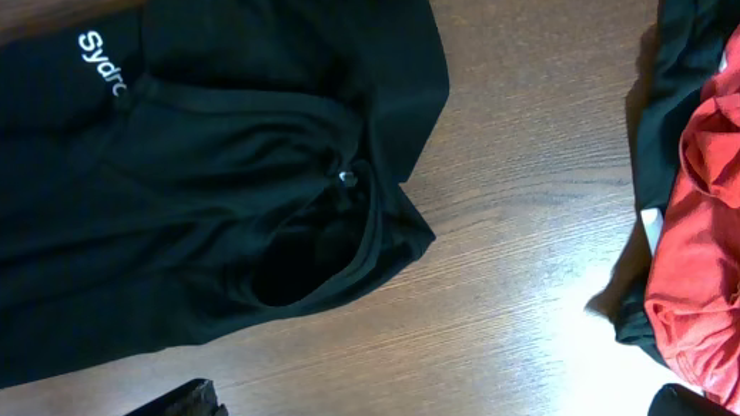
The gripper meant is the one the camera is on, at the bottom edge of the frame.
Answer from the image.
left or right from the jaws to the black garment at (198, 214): left
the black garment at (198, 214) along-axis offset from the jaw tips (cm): 19.8
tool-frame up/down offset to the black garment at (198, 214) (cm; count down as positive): 3.7
